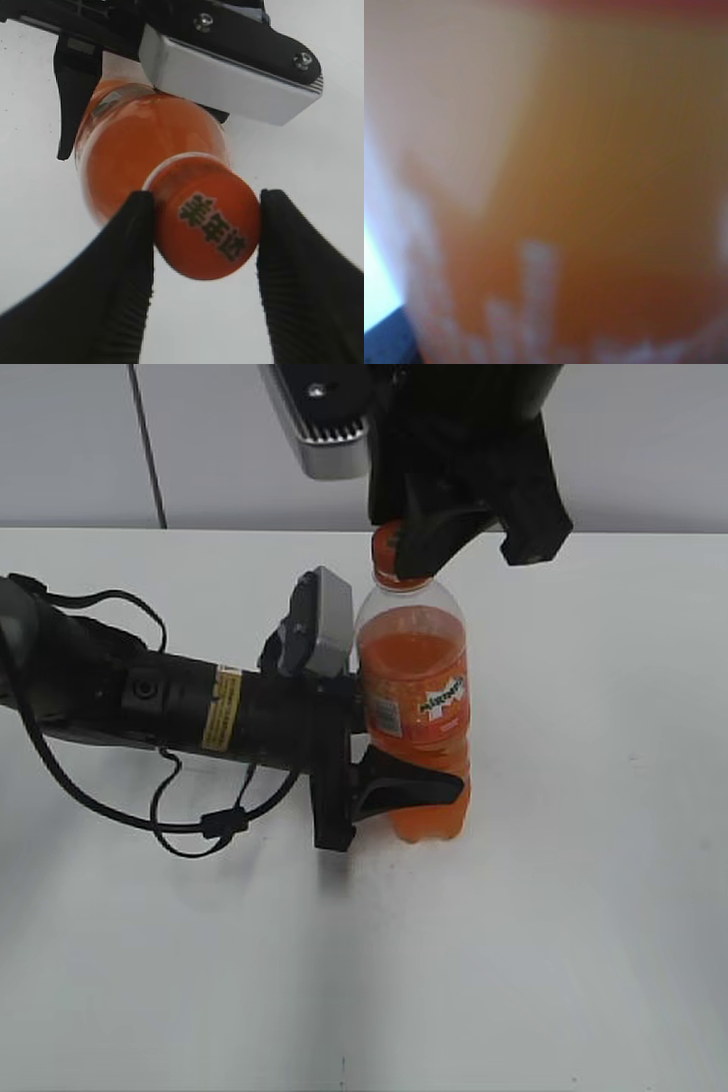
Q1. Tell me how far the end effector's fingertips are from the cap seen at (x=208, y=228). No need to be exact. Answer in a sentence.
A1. From the end effector fingertips to the cap seen at (x=208, y=228) it is 13 mm.

